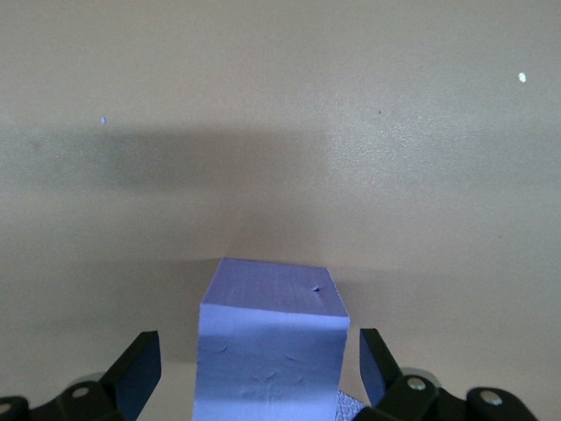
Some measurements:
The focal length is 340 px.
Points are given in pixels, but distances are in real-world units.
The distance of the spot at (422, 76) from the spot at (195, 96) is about 0.12 metres.
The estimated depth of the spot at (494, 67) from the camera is 0.17 metres.
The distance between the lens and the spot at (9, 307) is 0.19 metres.
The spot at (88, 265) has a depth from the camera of 0.19 metres.
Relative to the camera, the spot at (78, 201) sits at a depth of 0.18 metres.
